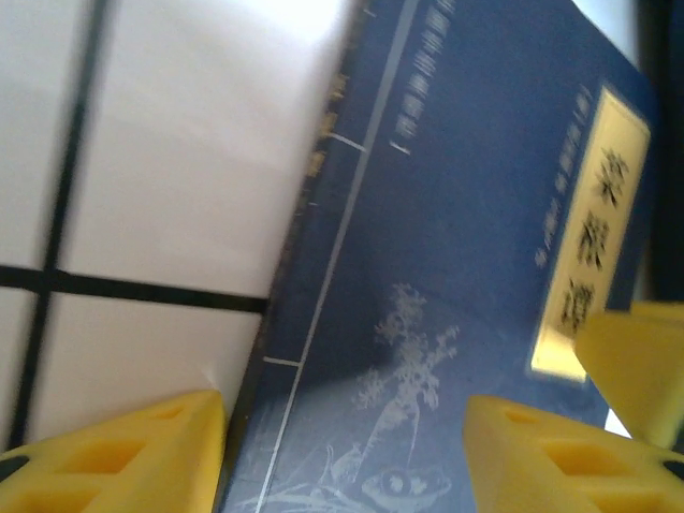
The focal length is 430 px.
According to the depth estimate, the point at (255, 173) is 9.0 centimetres from the camera.
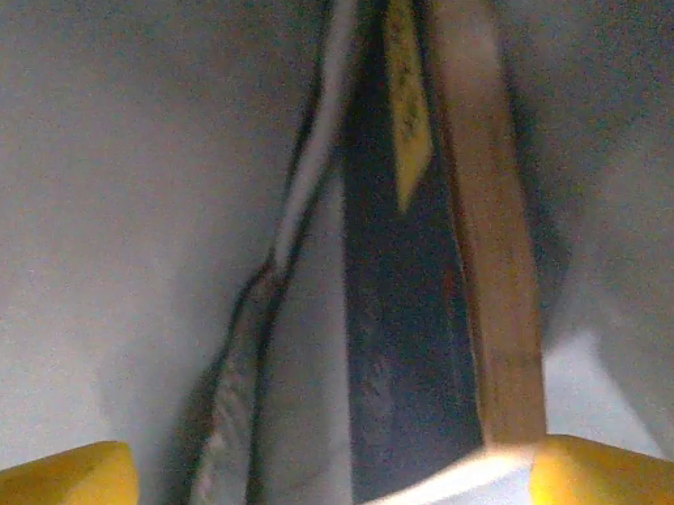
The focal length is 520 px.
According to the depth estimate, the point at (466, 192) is 10.4 centimetres from the camera.
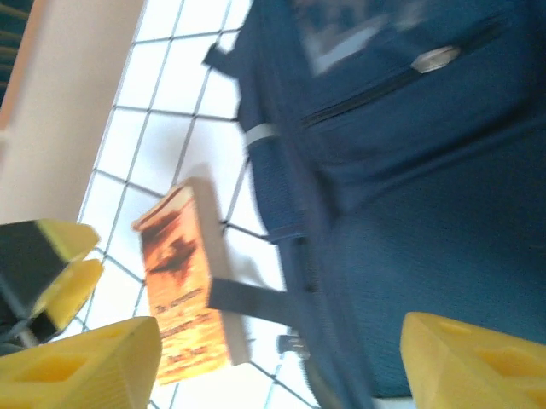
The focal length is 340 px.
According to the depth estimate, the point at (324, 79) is 20.6 centimetres from the camera.
